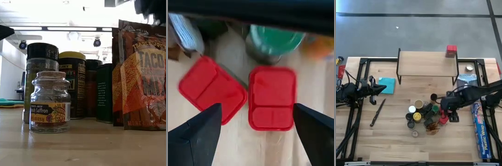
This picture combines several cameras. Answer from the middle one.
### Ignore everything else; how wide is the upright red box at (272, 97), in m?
0.048 meters, roughly.

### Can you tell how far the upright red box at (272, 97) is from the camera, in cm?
15.2 centimeters.

